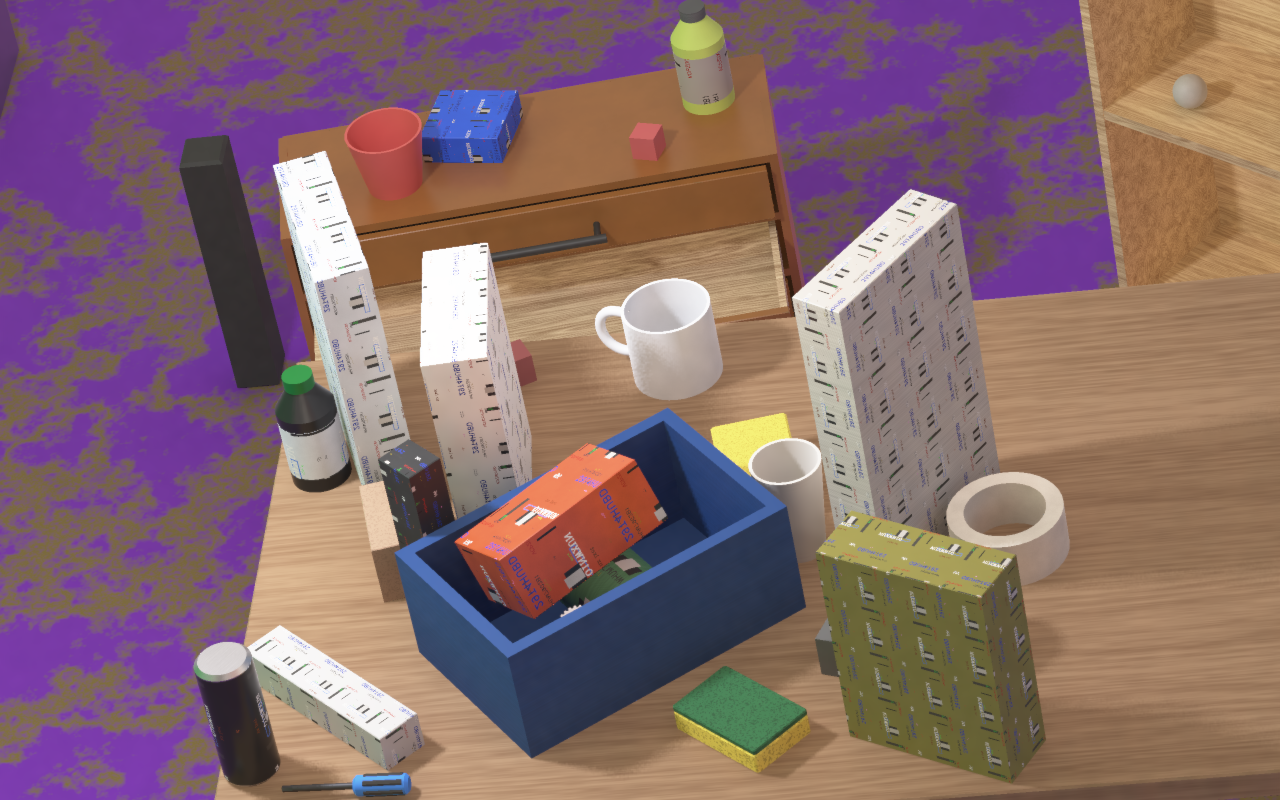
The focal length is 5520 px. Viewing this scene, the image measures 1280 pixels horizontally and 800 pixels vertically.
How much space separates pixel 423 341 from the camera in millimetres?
5072

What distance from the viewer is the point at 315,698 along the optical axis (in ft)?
16.43

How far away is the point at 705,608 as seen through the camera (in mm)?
4982

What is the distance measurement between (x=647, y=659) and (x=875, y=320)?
1.220 feet

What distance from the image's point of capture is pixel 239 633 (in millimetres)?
6412

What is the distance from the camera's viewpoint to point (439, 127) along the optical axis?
250.40 inches

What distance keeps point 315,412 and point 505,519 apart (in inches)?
13.22

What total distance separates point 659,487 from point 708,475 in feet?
0.28

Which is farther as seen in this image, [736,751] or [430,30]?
[430,30]

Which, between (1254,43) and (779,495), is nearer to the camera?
(779,495)

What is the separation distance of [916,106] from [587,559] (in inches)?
85.17

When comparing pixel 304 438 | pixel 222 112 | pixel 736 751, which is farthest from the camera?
pixel 222 112

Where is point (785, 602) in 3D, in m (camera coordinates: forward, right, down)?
(5.034, 0.133, 0.185)

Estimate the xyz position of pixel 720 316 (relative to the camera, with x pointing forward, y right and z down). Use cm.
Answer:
(631.2, 9.2, -9.5)

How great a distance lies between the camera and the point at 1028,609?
16.396ft

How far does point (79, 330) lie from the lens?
6.94 m

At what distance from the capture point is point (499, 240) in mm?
6304
